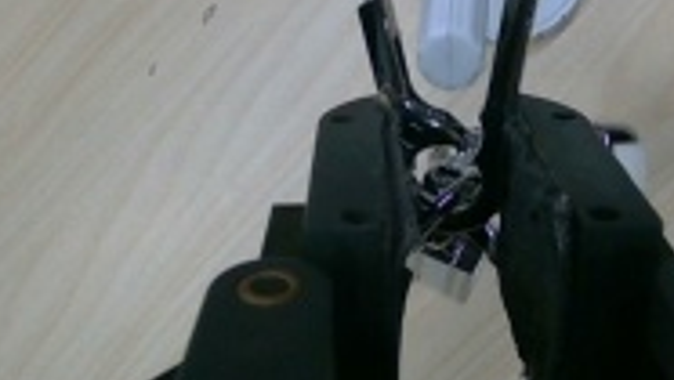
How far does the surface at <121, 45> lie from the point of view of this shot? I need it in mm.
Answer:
The camera is 325mm from the surface at <121, 45>.
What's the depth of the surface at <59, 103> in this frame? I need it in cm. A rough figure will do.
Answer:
Roughly 33cm from the viewpoint.
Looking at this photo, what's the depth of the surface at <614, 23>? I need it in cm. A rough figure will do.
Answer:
28cm from the camera.
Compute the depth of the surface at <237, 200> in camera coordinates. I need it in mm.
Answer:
Close to 319mm.
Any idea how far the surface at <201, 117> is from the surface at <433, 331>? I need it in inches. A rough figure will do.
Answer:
It's about 5in.
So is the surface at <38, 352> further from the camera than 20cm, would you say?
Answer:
yes
